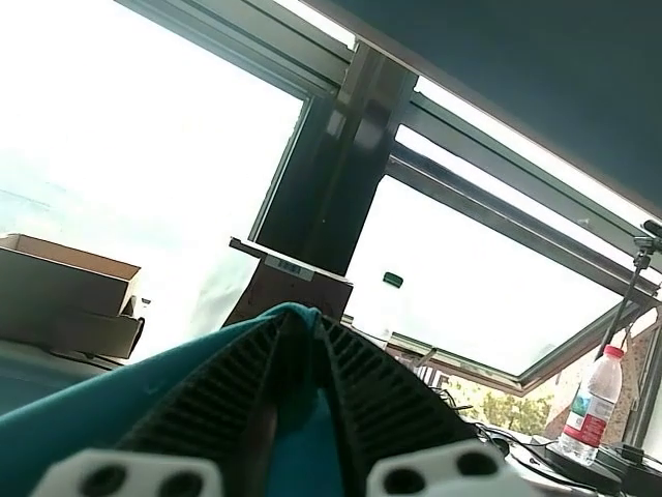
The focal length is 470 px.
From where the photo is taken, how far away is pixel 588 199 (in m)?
1.181

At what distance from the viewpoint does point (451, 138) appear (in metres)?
1.045

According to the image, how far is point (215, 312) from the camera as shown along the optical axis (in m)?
0.614

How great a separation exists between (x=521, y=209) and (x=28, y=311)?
3.385 feet

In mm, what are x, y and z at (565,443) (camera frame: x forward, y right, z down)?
(848, 430, 362)

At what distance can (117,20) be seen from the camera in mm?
786

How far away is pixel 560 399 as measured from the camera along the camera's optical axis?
135.3 centimetres

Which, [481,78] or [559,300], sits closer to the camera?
[481,78]

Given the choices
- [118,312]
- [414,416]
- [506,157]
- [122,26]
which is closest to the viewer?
[414,416]

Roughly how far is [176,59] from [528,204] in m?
0.853

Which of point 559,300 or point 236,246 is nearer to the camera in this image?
point 236,246

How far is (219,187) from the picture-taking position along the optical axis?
0.880 meters

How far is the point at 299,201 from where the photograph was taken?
86.9cm

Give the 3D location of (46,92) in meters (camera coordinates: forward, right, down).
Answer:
(0.775, -0.460, -0.246)

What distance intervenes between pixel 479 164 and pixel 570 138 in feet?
1.327

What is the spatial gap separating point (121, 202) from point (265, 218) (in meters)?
0.249

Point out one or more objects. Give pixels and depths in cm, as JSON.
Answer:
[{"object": "plastic bottle", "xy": [592, 398], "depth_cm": 83.4}]

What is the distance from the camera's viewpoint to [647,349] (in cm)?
112.5
